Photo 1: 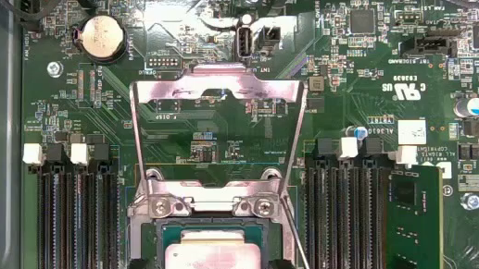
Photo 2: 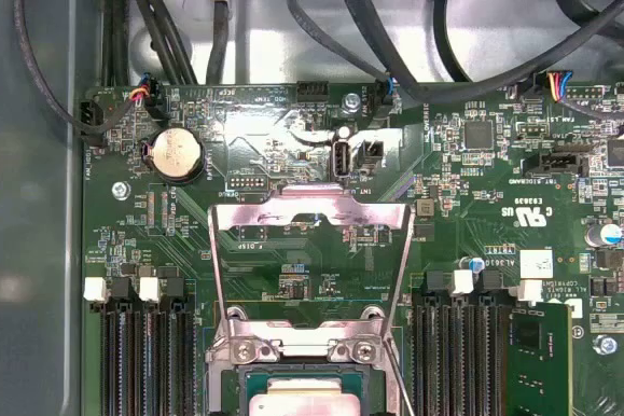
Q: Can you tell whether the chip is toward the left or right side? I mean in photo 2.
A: right
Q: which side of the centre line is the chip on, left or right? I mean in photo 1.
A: right
